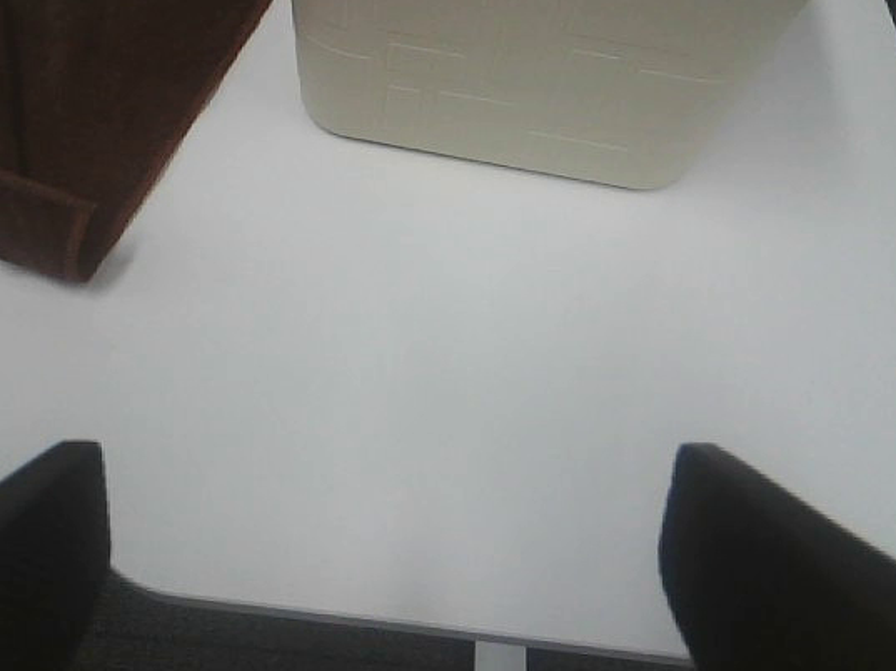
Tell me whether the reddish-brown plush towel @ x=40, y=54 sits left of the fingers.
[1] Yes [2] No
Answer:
1
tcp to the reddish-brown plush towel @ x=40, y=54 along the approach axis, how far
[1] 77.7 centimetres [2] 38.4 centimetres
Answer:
2
